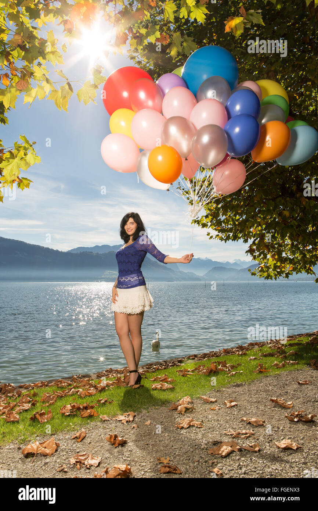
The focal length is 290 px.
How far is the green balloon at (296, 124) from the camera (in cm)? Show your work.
Edges: (288, 126), (306, 122)
Physical size ~ 31.2 cm
Apparent size = sqrt((306 - 288)**2 + (126 - 122)**2) = 18 px
Depth = focal length * physical size / apparent size = 290 * 31.2 / 18 = 502.7 cm
